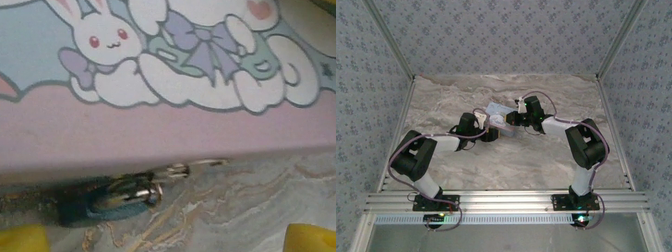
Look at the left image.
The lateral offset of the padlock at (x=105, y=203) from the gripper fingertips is 17 millimeters to the left.
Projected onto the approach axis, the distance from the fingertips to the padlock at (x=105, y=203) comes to 11 millimeters.
